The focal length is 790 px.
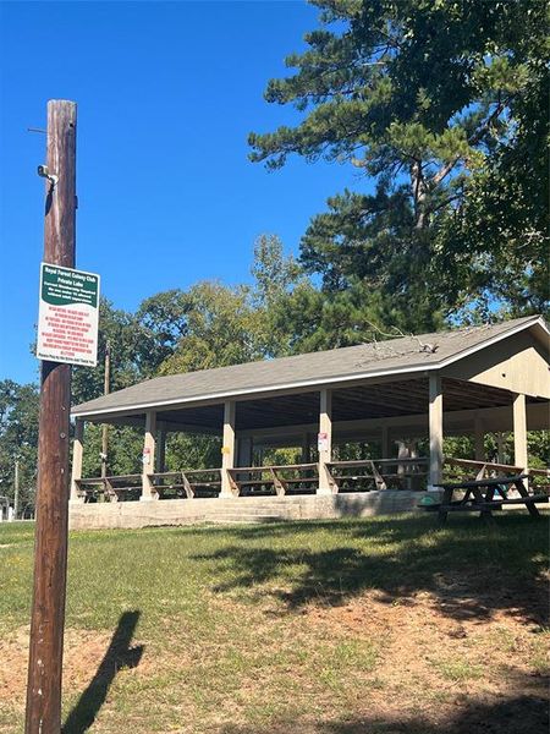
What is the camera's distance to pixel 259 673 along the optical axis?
253 inches

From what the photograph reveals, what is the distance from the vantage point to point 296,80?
31219 mm

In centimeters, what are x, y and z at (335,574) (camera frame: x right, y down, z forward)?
(68, 234, 896)

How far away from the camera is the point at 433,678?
6016mm

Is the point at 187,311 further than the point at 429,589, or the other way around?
the point at 187,311

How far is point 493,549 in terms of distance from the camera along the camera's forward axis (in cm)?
904

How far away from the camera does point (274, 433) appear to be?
29812 mm

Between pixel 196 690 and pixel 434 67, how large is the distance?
663 centimetres

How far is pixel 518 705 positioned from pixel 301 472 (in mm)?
32085

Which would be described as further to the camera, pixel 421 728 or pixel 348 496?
pixel 348 496

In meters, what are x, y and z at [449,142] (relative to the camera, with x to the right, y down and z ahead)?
(4.35, -5.60, 19.80)

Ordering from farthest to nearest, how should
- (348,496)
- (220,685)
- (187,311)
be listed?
(187,311)
(348,496)
(220,685)

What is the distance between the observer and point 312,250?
1366 inches

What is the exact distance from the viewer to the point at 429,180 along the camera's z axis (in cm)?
3108

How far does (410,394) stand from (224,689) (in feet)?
52.9

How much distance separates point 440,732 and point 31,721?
8.40ft

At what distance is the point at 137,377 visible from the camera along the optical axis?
2766 inches

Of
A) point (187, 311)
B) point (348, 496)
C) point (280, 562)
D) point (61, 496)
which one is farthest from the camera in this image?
point (187, 311)

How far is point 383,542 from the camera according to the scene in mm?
10523

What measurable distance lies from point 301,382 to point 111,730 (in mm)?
14628

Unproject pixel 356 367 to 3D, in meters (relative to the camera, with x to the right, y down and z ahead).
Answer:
(1.97, 0.01, 19.20)

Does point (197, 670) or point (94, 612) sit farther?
point (94, 612)

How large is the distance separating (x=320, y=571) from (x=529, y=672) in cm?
347
